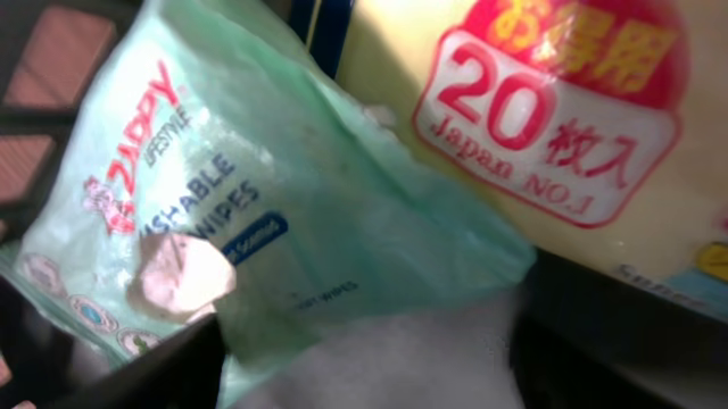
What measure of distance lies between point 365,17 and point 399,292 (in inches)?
1.98

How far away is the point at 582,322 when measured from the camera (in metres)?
0.088

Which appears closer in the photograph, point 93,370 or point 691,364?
point 691,364

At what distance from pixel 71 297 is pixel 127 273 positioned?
0.098ft

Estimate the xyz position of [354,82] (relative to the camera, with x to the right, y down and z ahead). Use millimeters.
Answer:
(-2, -24, 71)

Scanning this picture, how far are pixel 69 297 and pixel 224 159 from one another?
74 millimetres

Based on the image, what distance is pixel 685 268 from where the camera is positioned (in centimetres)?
6.0

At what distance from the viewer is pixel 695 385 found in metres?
0.085

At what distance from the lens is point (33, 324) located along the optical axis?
0.133 meters

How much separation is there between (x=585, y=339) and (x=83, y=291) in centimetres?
12.7

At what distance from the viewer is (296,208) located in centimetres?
6.2

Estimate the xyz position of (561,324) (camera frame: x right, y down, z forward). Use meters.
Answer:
(0.047, 0.029, 0.089)

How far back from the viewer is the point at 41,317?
133 millimetres

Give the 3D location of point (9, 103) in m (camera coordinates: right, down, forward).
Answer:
(-0.072, -0.021, 0.074)

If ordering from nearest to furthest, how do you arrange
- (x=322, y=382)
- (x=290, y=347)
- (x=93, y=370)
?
(x=290, y=347) < (x=322, y=382) < (x=93, y=370)

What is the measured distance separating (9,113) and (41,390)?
116 millimetres

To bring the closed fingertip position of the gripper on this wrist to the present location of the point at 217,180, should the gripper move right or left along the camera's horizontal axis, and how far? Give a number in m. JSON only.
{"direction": "left", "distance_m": 0.025}

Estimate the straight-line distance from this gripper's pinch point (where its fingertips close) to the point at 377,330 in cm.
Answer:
1.0

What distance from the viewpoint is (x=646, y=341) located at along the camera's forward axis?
0.278ft

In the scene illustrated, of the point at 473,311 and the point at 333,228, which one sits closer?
the point at 333,228

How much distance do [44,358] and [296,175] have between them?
0.148 m

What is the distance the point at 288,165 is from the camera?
0.060 metres

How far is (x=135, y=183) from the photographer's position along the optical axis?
7.1cm

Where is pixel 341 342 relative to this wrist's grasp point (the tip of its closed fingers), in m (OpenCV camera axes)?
(-0.006, 0.007, 0.014)

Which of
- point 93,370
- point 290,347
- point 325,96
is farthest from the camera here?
point 93,370

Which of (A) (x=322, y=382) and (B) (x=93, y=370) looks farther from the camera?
(B) (x=93, y=370)

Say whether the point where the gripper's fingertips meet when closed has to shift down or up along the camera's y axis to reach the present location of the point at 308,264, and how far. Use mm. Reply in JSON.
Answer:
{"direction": "up", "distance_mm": 23}
